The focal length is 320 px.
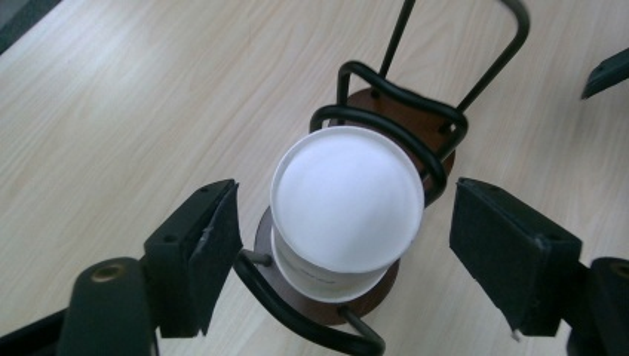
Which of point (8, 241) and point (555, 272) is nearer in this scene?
point (555, 272)

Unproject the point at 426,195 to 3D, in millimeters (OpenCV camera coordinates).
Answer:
(53, 8, 152)

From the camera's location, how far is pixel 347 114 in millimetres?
142

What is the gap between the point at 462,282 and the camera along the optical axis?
24.0 centimetres

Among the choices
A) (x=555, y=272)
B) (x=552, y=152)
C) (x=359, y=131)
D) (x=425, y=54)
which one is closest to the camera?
(x=555, y=272)

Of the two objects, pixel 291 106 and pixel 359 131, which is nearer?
pixel 359 131

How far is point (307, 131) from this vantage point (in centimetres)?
28.1

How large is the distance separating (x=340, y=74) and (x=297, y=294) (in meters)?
0.149

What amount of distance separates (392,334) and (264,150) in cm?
17.3

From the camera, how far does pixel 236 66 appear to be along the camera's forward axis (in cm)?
30.3

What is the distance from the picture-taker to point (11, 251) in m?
0.244

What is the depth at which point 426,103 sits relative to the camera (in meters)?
0.143

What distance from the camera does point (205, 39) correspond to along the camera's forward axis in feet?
1.025

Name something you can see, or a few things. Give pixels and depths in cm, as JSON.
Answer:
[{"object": "top cup", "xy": [346, 200], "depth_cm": 11.7}]

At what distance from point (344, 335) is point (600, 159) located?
0.294 meters

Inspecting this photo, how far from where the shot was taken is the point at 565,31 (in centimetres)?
32.0

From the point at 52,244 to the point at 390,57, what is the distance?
29.4 cm

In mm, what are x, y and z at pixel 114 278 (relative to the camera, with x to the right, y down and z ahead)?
(-38, 19, 61)
